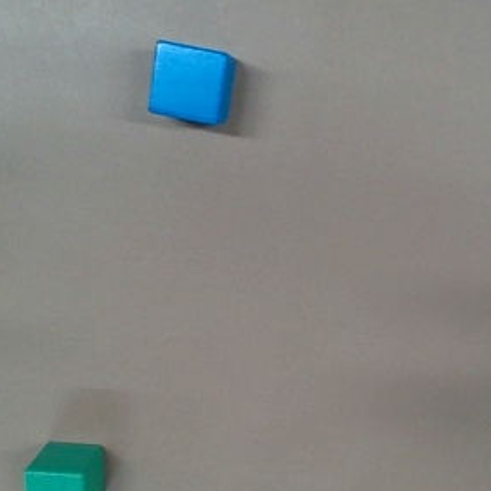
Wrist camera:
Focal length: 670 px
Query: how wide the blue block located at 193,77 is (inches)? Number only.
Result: 2.1
